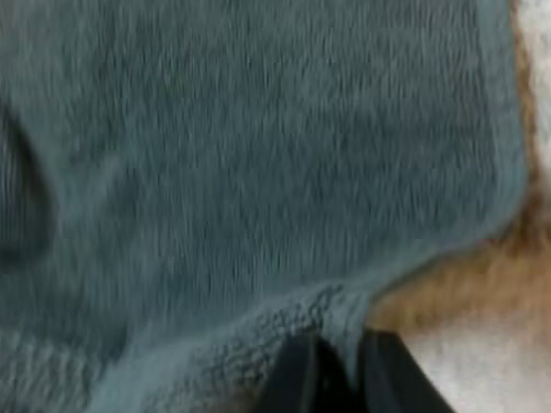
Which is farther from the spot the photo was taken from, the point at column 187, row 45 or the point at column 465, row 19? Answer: point at column 187, row 45
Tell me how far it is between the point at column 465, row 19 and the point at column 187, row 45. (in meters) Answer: 0.062
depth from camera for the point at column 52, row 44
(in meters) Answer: 0.170
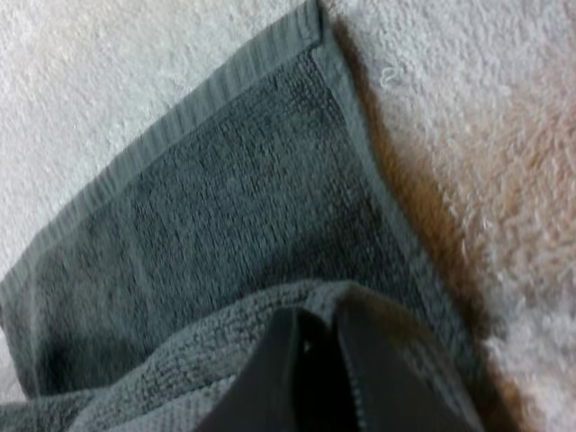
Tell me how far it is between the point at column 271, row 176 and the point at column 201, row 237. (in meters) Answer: 0.032
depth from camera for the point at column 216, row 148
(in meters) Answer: 0.154
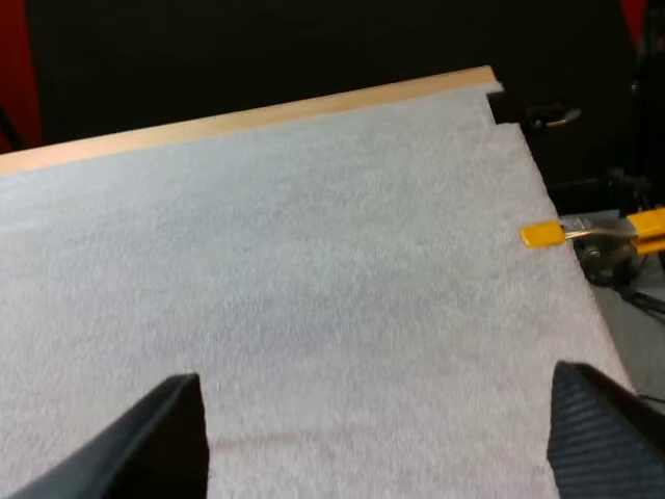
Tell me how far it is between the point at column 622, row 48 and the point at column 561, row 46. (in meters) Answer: 0.103
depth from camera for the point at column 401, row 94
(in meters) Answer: 0.761
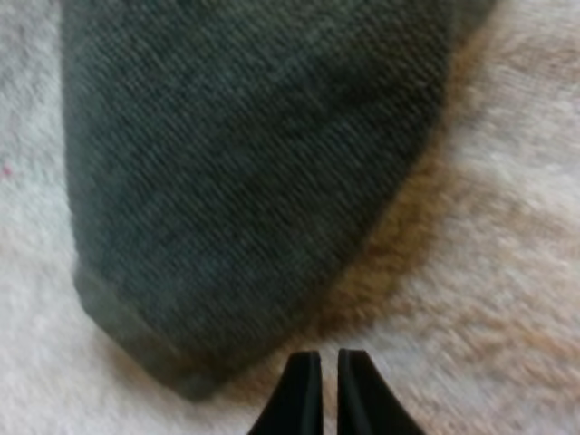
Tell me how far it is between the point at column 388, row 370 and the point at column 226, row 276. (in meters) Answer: 0.045
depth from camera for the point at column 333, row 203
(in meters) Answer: 0.125
